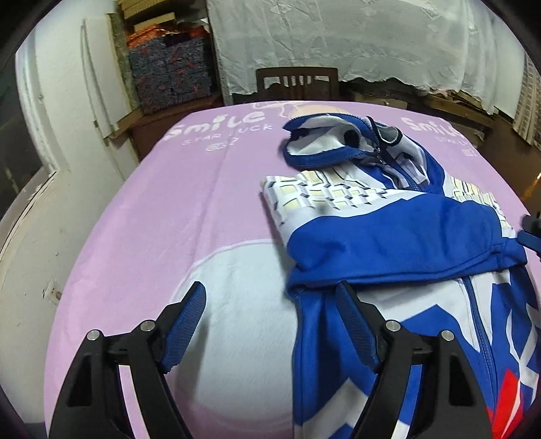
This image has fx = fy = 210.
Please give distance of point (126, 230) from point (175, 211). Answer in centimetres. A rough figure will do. 7 cm.
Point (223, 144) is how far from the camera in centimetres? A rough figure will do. 36 cm.
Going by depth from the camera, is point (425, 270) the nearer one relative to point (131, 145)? Yes.
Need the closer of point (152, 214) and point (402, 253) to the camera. Point (402, 253).
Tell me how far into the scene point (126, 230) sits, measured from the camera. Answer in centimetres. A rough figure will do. 22 cm.
